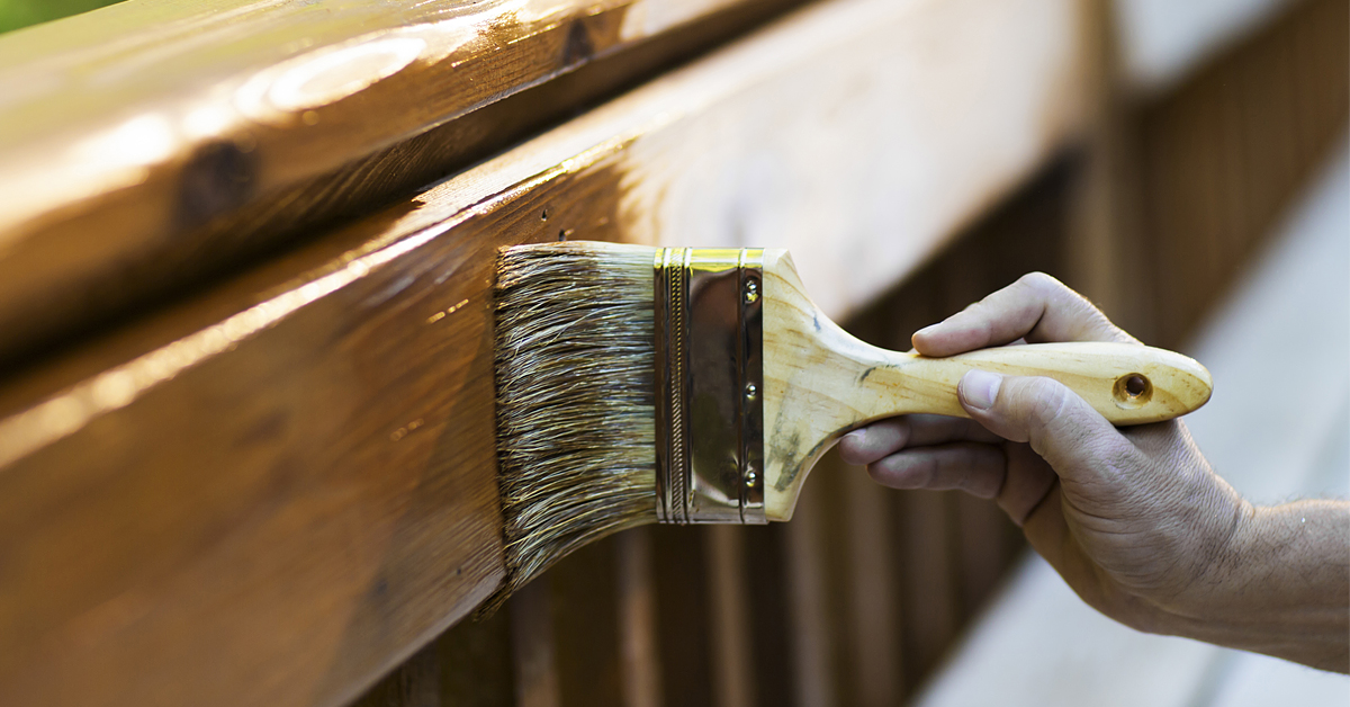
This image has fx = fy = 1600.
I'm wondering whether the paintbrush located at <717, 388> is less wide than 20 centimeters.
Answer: Yes.
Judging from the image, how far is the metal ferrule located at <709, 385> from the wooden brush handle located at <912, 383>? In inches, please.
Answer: 2.9
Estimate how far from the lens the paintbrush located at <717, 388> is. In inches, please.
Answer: 23.0
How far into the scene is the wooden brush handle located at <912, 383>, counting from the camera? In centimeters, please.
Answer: 58.2
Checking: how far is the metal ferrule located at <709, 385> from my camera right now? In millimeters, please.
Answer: 585
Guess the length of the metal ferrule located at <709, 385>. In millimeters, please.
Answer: 99
